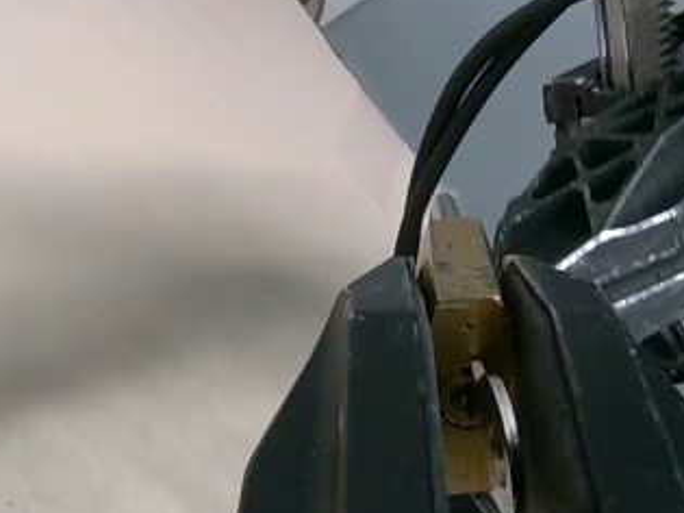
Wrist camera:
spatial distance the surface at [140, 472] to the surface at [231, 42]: 11.5 inches
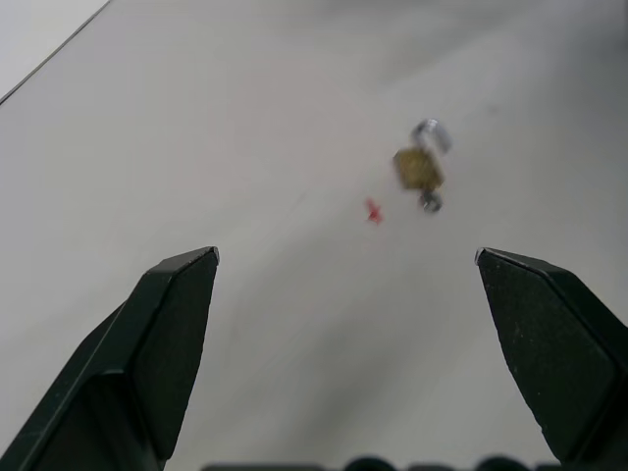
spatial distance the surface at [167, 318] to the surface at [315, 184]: 6.1 inches
